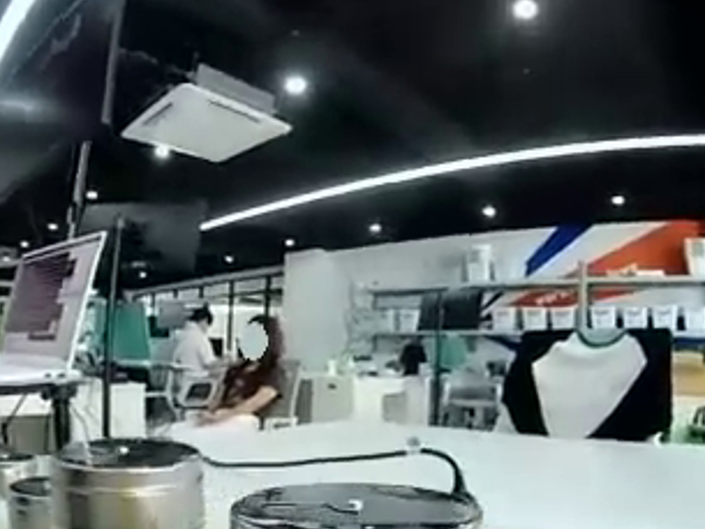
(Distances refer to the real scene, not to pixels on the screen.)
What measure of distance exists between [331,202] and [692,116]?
12.478 ft

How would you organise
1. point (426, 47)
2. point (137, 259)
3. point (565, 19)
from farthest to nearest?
1. point (426, 47)
2. point (565, 19)
3. point (137, 259)

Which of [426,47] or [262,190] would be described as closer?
[426,47]

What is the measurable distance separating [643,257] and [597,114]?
5.893 ft

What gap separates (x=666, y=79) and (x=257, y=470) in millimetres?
3656

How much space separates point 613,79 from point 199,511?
3.742 m

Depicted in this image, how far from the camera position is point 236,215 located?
212.84 inches

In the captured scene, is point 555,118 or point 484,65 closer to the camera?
point 484,65

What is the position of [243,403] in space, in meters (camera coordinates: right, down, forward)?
(-0.553, 0.689, 2.352)

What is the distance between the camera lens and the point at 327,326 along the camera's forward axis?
5715 mm

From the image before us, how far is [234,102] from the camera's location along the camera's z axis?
9.885 ft

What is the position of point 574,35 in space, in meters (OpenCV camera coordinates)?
(1.373, -1.528, 2.648)

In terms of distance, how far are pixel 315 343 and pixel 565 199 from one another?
3.320 m

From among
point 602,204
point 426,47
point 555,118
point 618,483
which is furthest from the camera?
point 602,204

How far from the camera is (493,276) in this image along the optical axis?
536.8cm

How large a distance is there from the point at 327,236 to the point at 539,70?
11.304 feet

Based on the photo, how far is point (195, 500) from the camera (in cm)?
13.5

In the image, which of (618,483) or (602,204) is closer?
(618,483)

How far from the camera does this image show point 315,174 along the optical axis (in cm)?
498.5

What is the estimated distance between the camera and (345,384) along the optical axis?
3454 millimetres

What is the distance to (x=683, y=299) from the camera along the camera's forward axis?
399.6cm

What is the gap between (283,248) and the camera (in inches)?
231.72

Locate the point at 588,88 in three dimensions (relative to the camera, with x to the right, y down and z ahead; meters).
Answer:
(1.716, -1.387, 3.185)
